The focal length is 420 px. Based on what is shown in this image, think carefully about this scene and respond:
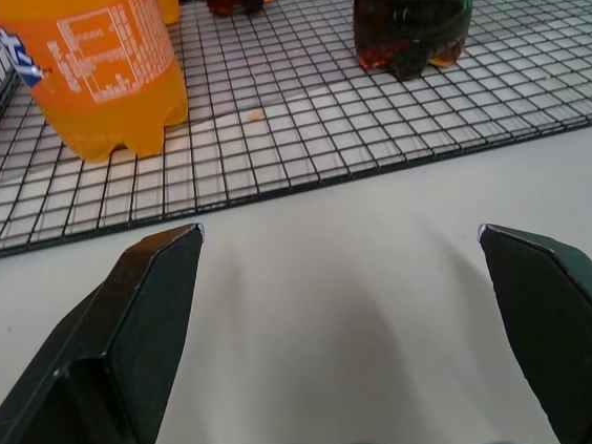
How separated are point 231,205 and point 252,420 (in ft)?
0.299

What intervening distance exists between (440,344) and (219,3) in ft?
0.926

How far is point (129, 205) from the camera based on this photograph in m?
0.187

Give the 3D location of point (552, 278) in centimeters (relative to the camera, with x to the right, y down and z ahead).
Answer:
(4.7, 1.0, 7.4)

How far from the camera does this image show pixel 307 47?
0.282 metres

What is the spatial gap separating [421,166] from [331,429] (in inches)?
4.76

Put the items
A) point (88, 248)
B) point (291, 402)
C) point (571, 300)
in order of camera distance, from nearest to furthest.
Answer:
point (571, 300) < point (291, 402) < point (88, 248)

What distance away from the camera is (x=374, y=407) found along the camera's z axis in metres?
0.116

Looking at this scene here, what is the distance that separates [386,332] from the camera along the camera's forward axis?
0.131m

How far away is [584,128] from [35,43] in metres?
0.248

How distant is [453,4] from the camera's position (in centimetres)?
20.1

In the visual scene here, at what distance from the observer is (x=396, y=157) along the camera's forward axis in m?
0.194

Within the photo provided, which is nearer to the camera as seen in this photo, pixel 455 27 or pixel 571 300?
pixel 571 300

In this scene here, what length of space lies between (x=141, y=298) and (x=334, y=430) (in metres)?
0.072

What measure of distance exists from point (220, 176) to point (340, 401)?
11.7cm

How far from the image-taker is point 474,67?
24.9 cm

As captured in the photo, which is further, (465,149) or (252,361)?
(465,149)

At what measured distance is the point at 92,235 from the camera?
0.576 feet

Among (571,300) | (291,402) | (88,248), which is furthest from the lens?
(88,248)

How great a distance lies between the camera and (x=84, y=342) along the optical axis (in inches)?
2.42

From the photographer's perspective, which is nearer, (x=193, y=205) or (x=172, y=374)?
(x=172, y=374)

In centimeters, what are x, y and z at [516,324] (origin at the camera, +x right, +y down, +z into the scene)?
(4.7, 2.2, 8.6)

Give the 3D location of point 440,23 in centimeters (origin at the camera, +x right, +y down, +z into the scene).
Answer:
(7.3, -10.1, 20.5)
